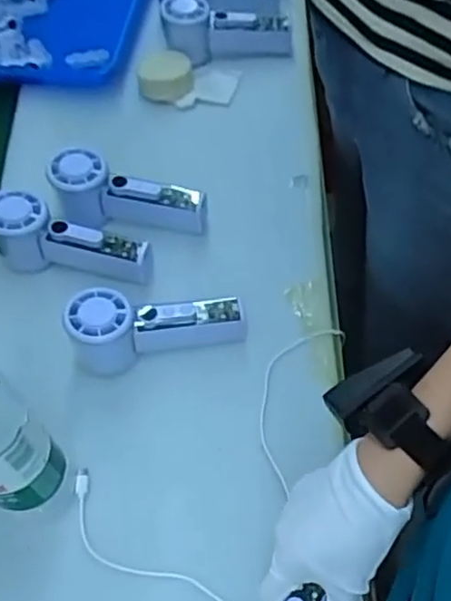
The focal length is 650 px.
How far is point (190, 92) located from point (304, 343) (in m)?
0.374

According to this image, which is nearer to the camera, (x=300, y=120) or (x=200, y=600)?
(x=200, y=600)

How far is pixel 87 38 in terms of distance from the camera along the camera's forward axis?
96.8cm

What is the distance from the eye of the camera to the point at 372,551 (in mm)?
379

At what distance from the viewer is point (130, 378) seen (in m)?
0.605

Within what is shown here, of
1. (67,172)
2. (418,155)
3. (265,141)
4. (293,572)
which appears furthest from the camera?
(265,141)

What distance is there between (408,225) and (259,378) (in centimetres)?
19.0

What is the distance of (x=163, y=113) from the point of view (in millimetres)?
845

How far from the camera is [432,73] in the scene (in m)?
0.473

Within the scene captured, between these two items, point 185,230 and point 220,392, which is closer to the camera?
point 220,392

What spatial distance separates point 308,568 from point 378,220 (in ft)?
1.136

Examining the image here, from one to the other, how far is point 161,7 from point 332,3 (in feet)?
1.295

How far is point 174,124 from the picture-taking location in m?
0.854

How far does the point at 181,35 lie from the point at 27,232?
0.351 metres

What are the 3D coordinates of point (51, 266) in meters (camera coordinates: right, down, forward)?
(-0.167, -0.028, 0.680)

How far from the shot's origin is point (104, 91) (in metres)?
0.845

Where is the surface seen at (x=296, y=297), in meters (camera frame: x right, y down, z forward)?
(0.070, 0.000, 0.643)

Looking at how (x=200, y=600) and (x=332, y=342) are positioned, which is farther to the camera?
(x=332, y=342)

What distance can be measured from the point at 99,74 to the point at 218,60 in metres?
0.143

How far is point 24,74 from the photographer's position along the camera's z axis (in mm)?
863

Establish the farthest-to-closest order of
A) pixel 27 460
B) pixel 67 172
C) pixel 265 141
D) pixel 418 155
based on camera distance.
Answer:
pixel 265 141
pixel 67 172
pixel 418 155
pixel 27 460

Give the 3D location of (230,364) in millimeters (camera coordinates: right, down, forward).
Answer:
(5, 62, 611)

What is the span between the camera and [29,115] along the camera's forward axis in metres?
0.902
